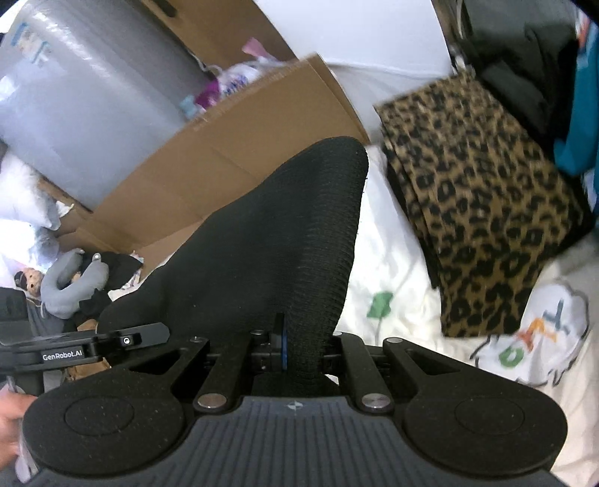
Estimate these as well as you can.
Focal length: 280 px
| measured depth of the spot at pixel x=78, y=181 | 588 mm |
| depth to the spot at pixel x=511, y=156 | 242 mm |
| the spot at pixel x=93, y=262 depth (from camera) | 748 mm |
| farther item, the spot at pixel x=372, y=298 vs the spot at pixel x=103, y=271 | The spot at pixel x=103, y=271 |
| the spot at pixel x=485, y=84 or the spot at pixel x=196, y=75 farther away | The spot at pixel x=196, y=75 |
